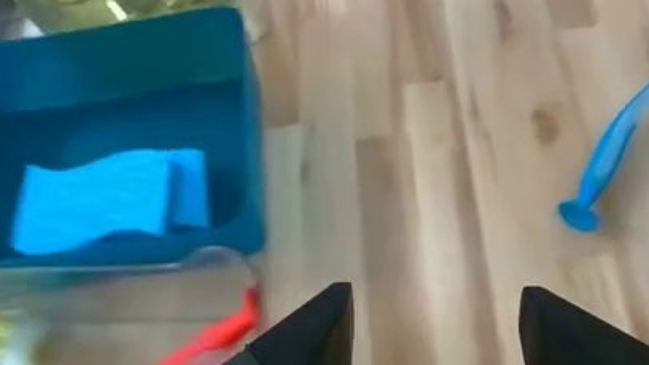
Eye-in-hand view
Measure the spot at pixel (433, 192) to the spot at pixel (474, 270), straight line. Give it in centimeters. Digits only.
6.8
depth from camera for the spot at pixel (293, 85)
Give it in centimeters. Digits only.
45.4
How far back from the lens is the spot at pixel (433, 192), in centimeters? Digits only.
38.2
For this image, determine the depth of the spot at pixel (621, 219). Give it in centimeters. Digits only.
34.4
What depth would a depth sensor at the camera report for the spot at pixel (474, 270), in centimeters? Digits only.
34.7
